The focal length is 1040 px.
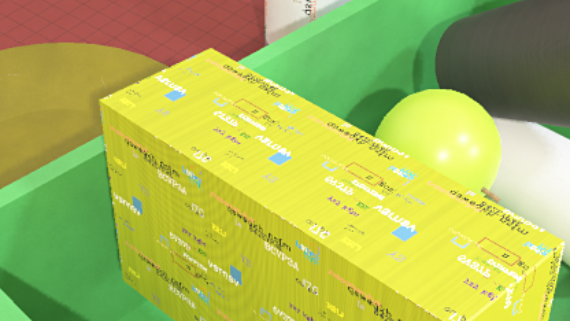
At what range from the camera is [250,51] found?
2.375ft

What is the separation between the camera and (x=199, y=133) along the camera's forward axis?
0.401m

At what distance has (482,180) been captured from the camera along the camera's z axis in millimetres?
490

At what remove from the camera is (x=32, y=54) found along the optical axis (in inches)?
26.68

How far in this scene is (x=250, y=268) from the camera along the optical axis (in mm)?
390

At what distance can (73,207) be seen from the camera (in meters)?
0.472

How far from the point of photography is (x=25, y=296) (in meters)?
0.481

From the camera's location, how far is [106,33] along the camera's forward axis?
28.90 inches

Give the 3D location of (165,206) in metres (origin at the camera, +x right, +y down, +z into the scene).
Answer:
(-0.048, 0.019, 0.418)

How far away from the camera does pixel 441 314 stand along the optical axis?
321mm
